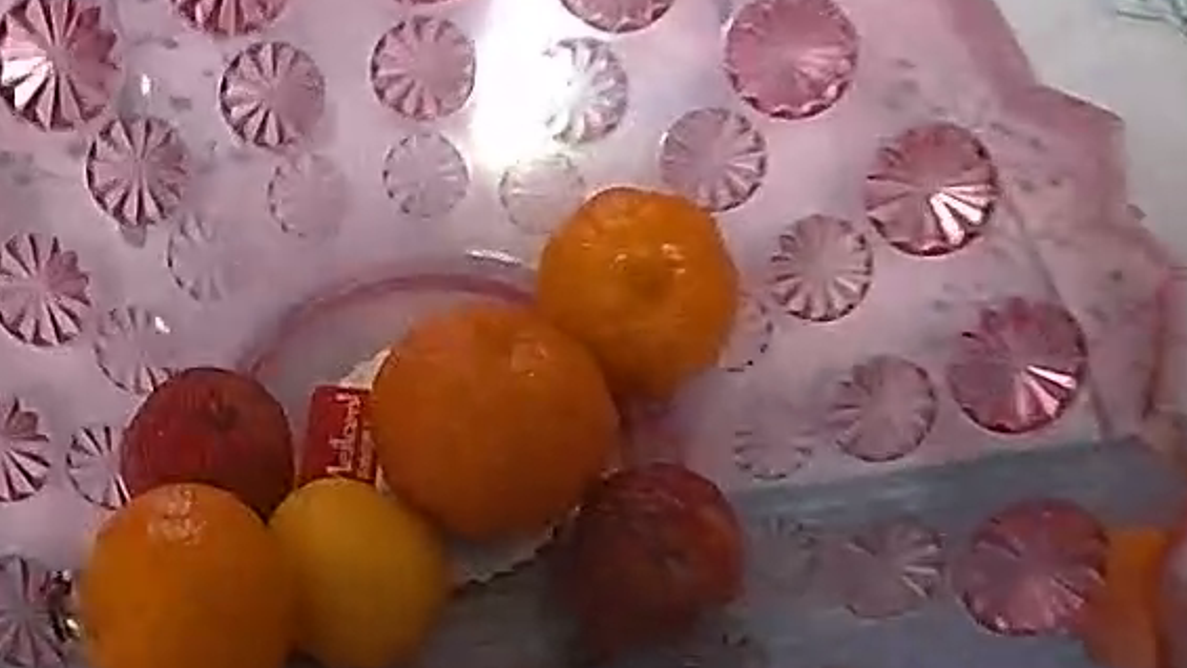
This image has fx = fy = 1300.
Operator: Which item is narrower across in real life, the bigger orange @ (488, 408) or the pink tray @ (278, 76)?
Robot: The bigger orange
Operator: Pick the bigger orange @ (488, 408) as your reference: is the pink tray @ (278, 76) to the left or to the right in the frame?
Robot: Left
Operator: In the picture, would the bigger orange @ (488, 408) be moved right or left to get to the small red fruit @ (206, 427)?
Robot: Left
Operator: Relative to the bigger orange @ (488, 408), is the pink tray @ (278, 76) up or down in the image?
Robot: Up
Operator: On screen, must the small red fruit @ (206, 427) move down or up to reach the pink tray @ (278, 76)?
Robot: Up
